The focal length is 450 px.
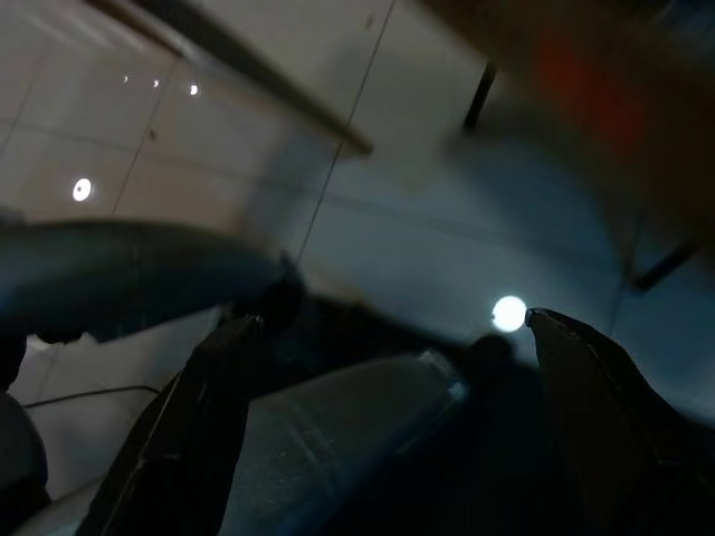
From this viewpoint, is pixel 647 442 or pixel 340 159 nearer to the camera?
pixel 647 442

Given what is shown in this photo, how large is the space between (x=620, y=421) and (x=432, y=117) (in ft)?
2.892

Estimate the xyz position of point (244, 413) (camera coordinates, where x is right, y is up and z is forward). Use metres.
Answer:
(-0.024, -0.032, 0.096)

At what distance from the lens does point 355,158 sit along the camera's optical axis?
0.916 meters

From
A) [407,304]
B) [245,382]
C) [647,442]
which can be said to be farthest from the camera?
[407,304]

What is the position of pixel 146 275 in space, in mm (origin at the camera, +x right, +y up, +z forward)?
(-167, -10, 359)

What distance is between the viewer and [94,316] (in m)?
0.348

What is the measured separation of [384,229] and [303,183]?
0.213 m

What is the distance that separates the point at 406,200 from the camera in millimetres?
853

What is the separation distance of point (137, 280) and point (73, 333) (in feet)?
0.222

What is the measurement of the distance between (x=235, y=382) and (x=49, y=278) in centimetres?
30.3

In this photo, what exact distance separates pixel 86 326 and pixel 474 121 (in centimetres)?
71.0

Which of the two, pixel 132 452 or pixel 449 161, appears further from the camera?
pixel 449 161

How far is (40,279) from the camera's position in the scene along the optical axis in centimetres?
31.9

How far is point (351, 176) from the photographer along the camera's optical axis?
90.4 cm

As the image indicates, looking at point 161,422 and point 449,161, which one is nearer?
point 161,422

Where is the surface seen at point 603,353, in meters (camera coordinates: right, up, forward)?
(0.045, -0.017, 0.083)

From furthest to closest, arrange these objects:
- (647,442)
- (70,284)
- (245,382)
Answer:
1. (70,284)
2. (245,382)
3. (647,442)

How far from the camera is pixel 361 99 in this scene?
954mm

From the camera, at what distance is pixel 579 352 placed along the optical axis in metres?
0.087

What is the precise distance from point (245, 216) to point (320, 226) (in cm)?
18.0

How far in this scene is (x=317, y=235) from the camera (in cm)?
88.7

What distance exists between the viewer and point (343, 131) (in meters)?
0.818
